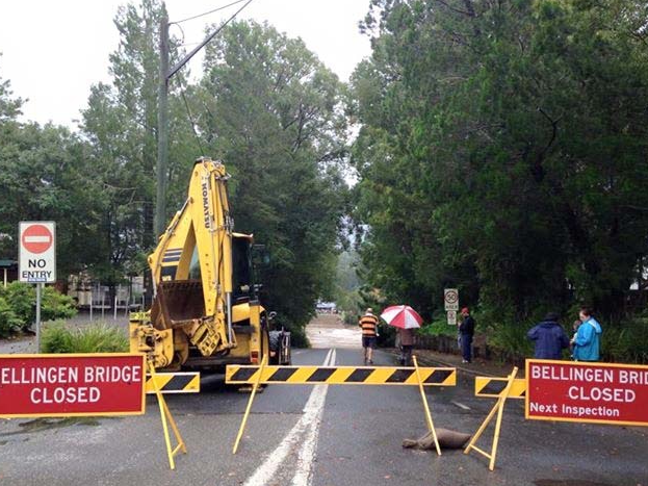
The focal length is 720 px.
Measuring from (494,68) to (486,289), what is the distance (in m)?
11.1

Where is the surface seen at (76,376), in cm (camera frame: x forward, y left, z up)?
(768, 262, -141)

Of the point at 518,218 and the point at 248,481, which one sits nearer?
the point at 248,481

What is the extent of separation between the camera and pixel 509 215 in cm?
1696

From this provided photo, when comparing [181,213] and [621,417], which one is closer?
[621,417]

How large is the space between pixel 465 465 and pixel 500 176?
998 cm

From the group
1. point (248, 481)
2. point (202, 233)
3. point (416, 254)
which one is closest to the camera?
point (248, 481)

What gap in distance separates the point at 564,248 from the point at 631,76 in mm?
5446

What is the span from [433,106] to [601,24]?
4955 millimetres

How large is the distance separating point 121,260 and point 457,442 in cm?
4383

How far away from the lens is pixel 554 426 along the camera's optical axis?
10515 millimetres

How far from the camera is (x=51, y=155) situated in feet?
144

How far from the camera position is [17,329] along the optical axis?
72.5 feet

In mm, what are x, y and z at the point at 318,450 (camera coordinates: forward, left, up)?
(8153, 59, -2350)

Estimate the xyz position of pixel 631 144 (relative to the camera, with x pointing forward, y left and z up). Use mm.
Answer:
(15295, -6627, 2128)

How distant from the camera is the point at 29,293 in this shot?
23143mm

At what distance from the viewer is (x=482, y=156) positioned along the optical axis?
17.1 meters

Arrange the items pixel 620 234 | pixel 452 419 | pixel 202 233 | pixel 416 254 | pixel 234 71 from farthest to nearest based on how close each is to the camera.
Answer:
pixel 234 71, pixel 416 254, pixel 620 234, pixel 202 233, pixel 452 419

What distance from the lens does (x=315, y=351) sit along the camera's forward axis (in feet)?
104

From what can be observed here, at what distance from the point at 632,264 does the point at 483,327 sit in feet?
29.4

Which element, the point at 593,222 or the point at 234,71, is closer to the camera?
the point at 593,222

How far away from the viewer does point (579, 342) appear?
1131 centimetres

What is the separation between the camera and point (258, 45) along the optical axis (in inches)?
1648
